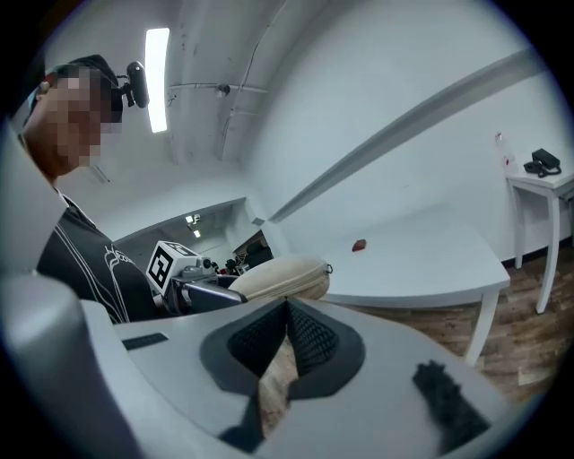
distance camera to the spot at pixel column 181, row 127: 1.50 meters
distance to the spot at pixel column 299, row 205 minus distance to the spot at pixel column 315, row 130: 0.83 meters
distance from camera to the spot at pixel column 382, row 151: 0.97 meters
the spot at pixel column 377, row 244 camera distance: 0.76 meters
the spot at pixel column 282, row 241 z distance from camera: 2.67 meters
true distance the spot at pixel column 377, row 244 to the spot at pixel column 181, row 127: 2.88 meters
